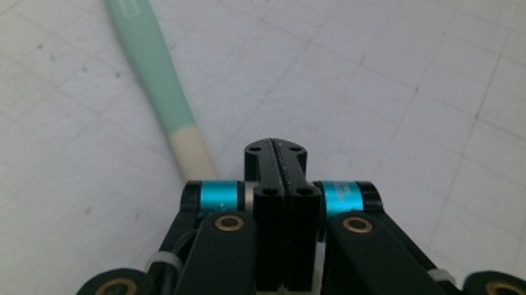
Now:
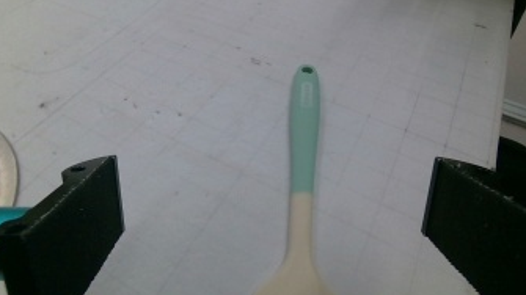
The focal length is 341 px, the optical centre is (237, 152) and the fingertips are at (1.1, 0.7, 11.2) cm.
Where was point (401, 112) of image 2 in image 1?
[469, 85]
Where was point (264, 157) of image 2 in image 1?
[238, 154]
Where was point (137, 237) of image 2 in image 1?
[7, 290]
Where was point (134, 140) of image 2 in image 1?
[39, 114]
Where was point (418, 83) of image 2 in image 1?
[500, 39]
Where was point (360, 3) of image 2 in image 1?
out of view
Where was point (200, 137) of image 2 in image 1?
[142, 114]
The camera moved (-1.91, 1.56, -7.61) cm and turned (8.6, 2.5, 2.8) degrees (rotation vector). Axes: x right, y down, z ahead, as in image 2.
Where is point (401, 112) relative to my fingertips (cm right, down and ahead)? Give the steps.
Same point in image 1: (469, 85)
Lens distortion: small
With the camera's turn undone = (469, 85) rotated by (-8.6, -2.5, -2.8) degrees = (441, 128)
Shift in x = 441 - 401 = 40 px
Pixels from centre = 441 - 237 = 204 px
Depth = (focal length × move right - pixels from centre × move ahead) / shift = (341 × (-1.91) - 204 × (-7.61)) / 40 = (-651.31 - (-1552.44)) / 40 = 901.13 / 40 = 22.5 cm
Right of the camera = (x - centre x) × depth / focal length = (401 - 237) × 22.5 / 341 = 10.8 cm
Down from the camera = (y - centre y) × depth / focal length = (112 - 152) × 22.5 / 341 = -2.6 cm
Offset = (right, down, depth) - fingertips = (10.8, -2.6, 22.5) - (1.1, 0.7, 11.2) = (9.7, -3.3, 11.3) cm
Between the fingers? no
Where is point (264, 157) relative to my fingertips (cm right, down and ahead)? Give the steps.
Same point in image 1: (238, 154)
Lens distortion: small
With the camera's turn undone = (238, 154) rotated by (-8.6, -2.5, -2.8) degrees = (224, 206)
Shift in y = 206 - 157 = 49 px
Pixels from centre = 206 - 152 = 54 px
Depth = (focal length × move down - pixels from centre × move ahead) / shift = (341 × 1.56 - 54 × (-7.61)) / 49 = (531.96 - (-410.94)) / 49 = 942.9 / 49 = 19.2 cm
Right of the camera = (x - centre x) × depth / focal length = (264 - 237) × 19.2 / 341 = 1.5 cm
Down from the camera = (y - centre y) × depth / focal length = (157 - 152) × 19.2 / 341 = 0.3 cm
Offset = (right, down, depth) - fingertips = (1.5, 0.3, 19.2) - (1.1, 0.7, 11.2) = (0.4, -0.4, 8.0) cm
Between the fingers? no
